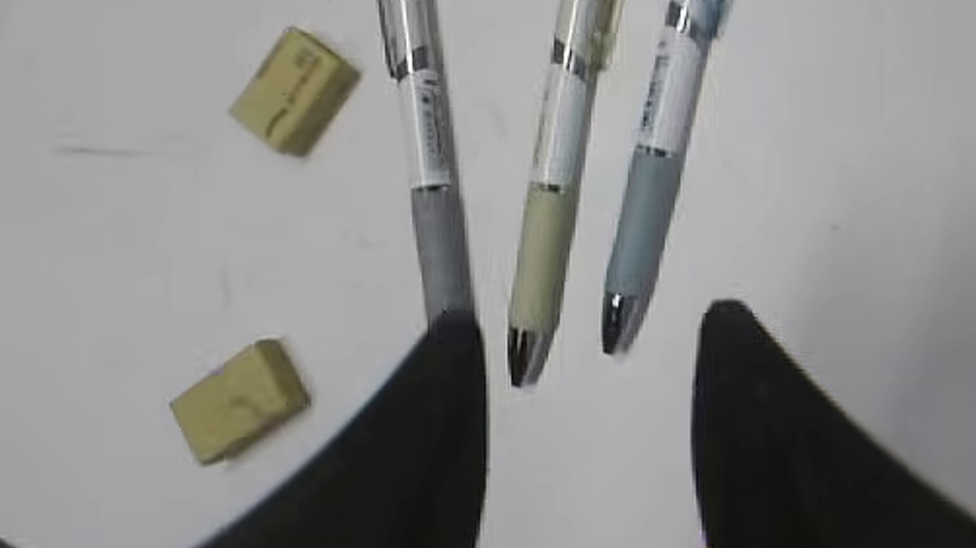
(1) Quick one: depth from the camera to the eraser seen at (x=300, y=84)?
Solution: Estimated at 284 mm.
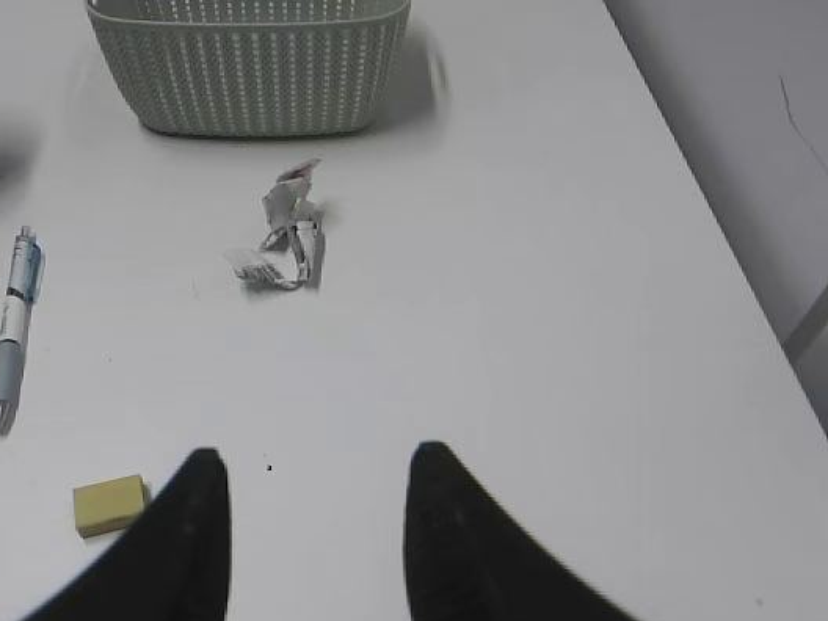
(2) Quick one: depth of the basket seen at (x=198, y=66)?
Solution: Estimated at 478 mm.
